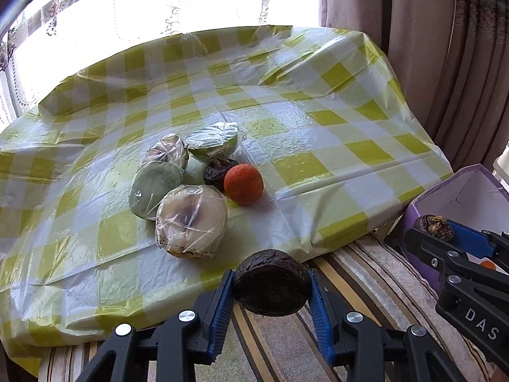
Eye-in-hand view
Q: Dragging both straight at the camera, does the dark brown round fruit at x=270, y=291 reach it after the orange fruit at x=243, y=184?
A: no
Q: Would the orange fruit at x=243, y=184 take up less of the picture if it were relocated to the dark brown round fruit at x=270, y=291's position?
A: no
